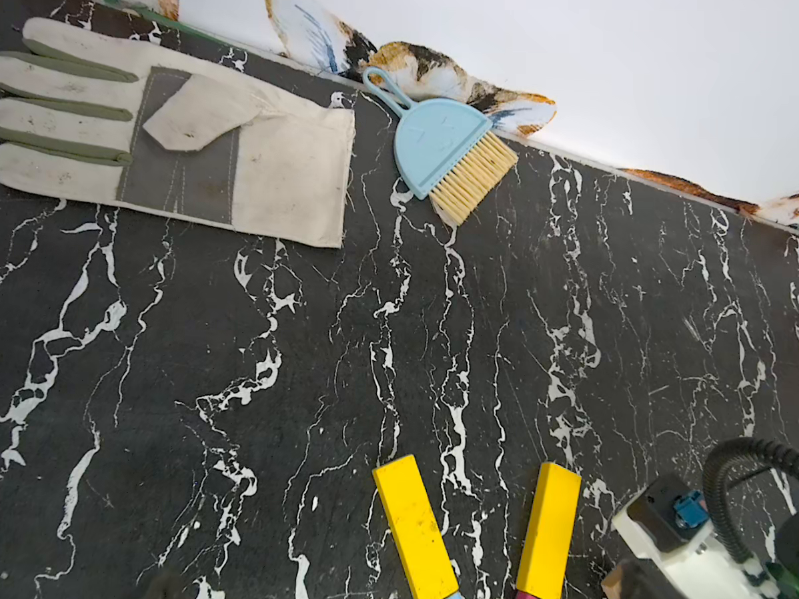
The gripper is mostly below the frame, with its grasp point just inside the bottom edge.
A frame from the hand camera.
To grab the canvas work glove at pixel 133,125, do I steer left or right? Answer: left
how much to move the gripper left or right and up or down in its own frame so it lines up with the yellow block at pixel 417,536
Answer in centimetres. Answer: 0.8 to the right / 16.2 down
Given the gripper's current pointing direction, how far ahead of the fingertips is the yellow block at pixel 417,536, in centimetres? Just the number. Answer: 15.0
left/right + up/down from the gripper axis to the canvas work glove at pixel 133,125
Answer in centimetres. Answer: 20.1 to the left / 6.9 up
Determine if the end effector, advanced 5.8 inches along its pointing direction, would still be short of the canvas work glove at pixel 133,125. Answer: yes
